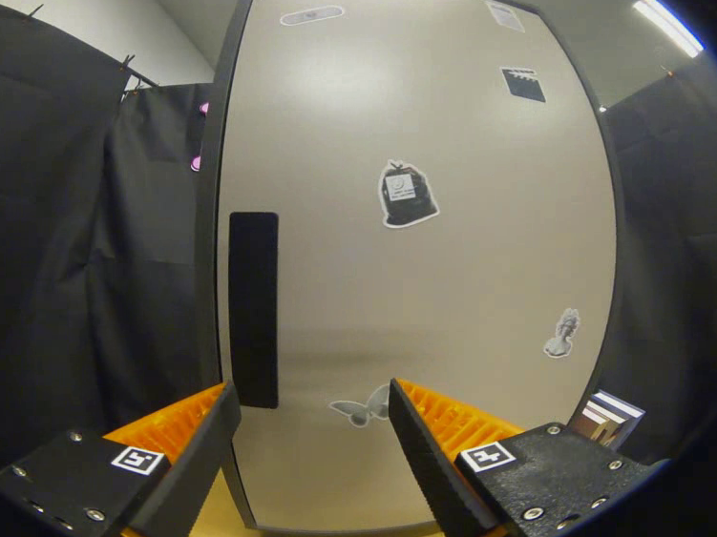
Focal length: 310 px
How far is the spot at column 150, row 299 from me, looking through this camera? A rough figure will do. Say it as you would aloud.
Twenty-eight inches
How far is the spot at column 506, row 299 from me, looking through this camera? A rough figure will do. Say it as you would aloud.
Eight inches
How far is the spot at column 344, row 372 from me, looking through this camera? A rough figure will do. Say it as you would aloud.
Eight inches
